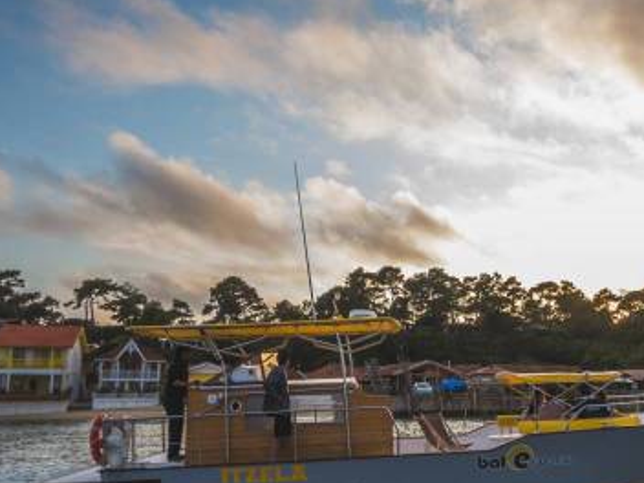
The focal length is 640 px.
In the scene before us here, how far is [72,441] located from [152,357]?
4046 centimetres

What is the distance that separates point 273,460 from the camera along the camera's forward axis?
43.7 feet

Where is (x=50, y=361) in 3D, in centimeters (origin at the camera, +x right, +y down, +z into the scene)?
(-2723, 1340, 7525)

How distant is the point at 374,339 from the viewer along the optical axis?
14.5 metres

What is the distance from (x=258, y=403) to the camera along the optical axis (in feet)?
44.9

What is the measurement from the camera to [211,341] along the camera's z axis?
555 inches

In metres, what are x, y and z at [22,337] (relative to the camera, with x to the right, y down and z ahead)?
(-29.83, 10.94, 75.98)

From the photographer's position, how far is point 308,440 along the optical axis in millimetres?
13337

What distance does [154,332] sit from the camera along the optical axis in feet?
45.2

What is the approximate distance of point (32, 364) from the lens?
75.0 metres

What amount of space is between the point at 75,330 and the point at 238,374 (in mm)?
70063

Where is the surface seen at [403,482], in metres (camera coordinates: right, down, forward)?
(1.65, 4.95, 12.57)

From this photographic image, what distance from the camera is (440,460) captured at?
489 inches

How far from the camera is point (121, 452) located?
46.6 feet
